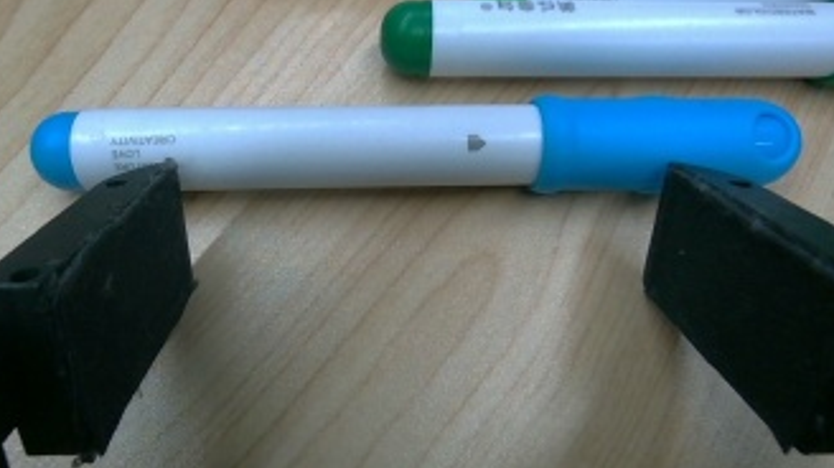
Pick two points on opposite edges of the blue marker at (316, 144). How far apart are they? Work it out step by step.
True span ≈ 13.3 cm
Opposite edges: (31, 144), (799, 144)
Span in the image = 799 − 31 = 768 px
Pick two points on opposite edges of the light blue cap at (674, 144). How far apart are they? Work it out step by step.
True span ≈ 4.5 cm
Opposite edges: (545, 144), (799, 144)
Span in the image = 799 − 545 = 254 px
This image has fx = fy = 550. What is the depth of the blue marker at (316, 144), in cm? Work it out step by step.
Depth = focal length × true span / span in the image = 550 × 13.3 / 768 = 9.5 cm
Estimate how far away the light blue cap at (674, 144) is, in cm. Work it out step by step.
Depth = focal length × true span / span in the image = 550 × 4.5 / 254 = 9.7 cm
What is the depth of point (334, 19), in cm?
12.3
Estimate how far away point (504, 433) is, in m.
0.089
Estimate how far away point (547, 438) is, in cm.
8.9
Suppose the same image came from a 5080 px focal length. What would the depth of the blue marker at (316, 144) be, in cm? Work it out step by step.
Depth = focal length × true span / span in the image = 5080 × 13.3 / 768 = 88.0 cm
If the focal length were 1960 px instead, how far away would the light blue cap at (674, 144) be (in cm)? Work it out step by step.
Depth = focal length × true span / span in the image = 1960 × 4.5 / 254 = 34.7 cm
